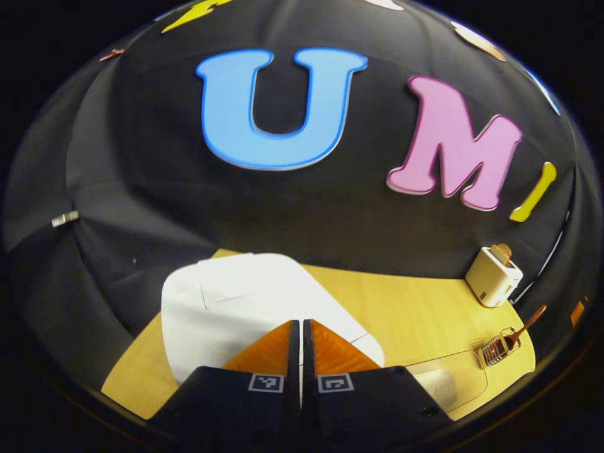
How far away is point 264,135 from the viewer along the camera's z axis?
13.78 inches

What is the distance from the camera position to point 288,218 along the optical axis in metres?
0.484

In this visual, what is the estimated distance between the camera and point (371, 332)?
392mm

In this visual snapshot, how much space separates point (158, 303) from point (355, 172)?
803 mm

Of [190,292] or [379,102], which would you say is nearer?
[190,292]

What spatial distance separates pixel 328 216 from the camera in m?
0.467

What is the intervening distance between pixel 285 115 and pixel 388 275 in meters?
0.586

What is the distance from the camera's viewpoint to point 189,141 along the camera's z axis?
363 mm

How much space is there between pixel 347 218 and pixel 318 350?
15.69 inches

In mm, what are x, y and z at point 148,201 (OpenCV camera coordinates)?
(-459, -89, 475)

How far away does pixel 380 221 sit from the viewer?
1.508 feet

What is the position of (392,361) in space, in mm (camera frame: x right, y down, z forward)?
(195, 324, 305)

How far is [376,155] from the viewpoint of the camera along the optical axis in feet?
1.170

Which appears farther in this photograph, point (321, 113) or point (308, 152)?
point (308, 152)

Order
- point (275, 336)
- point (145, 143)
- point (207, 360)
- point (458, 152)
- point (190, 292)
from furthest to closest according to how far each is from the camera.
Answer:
point (145, 143) → point (458, 152) → point (190, 292) → point (207, 360) → point (275, 336)

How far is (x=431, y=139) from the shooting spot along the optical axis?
1.020 feet

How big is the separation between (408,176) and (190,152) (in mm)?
482

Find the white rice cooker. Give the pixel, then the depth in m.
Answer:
[239, 302], 0.213 m
